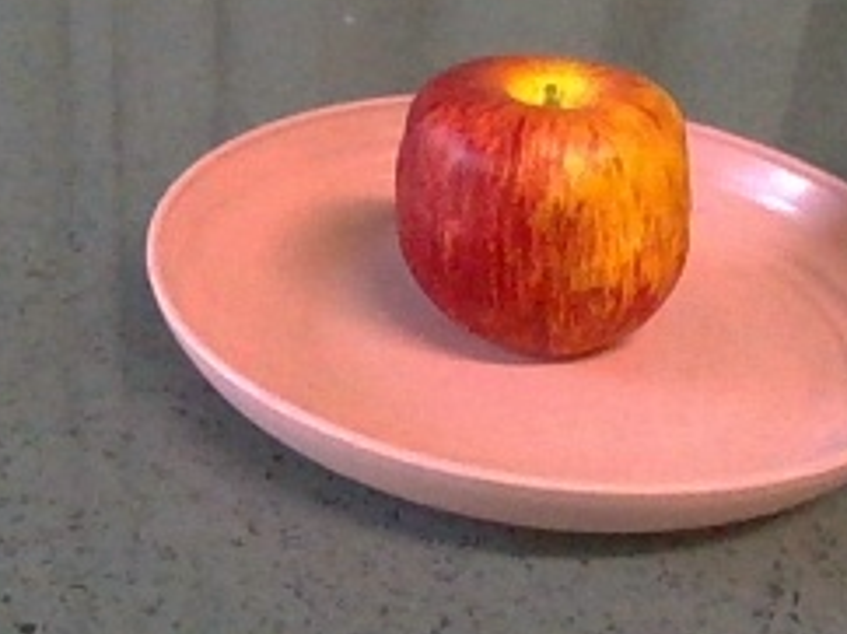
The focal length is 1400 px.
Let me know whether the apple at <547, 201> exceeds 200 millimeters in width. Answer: no
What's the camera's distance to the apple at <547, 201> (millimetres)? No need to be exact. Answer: 304
